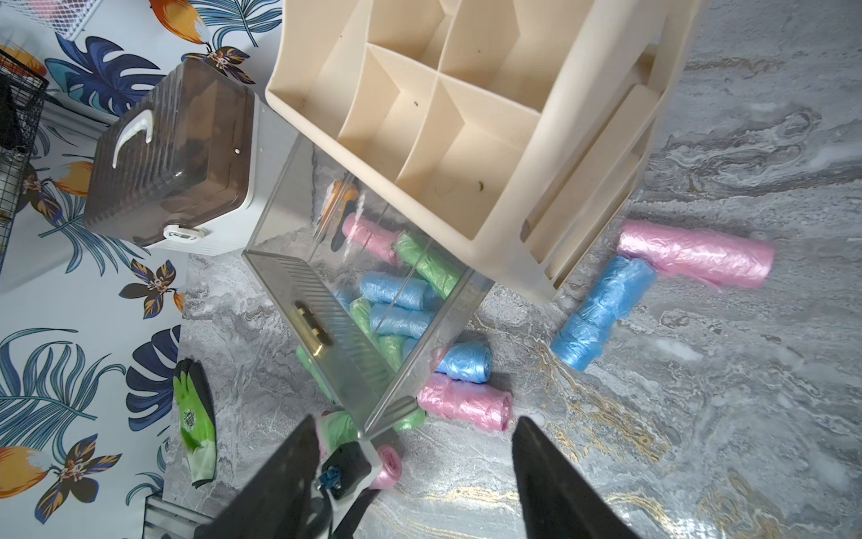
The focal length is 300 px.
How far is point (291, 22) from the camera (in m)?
0.205
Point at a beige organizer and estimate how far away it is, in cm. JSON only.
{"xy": [486, 107], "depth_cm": 12.9}
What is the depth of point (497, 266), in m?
0.130
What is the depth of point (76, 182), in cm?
63.5
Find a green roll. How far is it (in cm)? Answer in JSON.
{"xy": [435, 268], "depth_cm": 38.1}
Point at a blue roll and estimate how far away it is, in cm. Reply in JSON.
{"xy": [465, 364], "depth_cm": 34.0}
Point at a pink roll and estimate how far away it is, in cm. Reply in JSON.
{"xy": [707, 255], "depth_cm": 25.9}
